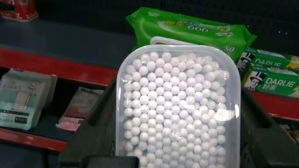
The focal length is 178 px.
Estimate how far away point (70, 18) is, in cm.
50.0
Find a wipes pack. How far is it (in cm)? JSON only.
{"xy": [191, 28], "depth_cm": 29.3}
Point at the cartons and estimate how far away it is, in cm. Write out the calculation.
Location: (287, 78)
Endpoints: (285, 95), (288, 68)
Size in pixels = √((288 − 285)² + (95 − 68)²) = 27 px
Real size ≈ 5.5 cm
Depth = focal length × real size ÷ size in pixels = 178 × 5.5 ÷ 27 = 36.3 cm
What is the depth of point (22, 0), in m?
0.433
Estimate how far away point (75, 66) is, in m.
0.359
